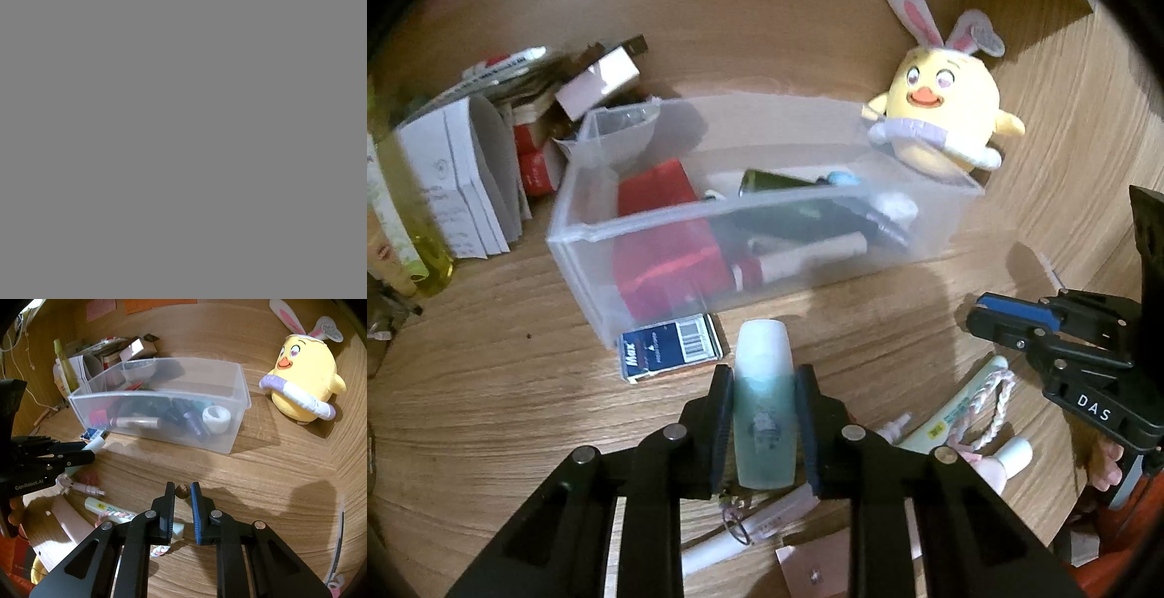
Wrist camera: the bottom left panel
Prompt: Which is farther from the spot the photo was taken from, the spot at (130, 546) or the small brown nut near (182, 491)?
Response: That's the small brown nut near (182, 491).

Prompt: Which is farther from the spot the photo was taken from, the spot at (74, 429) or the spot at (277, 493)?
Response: That's the spot at (74, 429).

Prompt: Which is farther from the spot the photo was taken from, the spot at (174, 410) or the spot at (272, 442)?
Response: That's the spot at (272, 442).

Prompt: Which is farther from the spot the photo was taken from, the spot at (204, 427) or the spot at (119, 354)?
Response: That's the spot at (119, 354).

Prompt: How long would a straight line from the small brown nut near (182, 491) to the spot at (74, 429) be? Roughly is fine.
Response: Best guess: 26 cm.

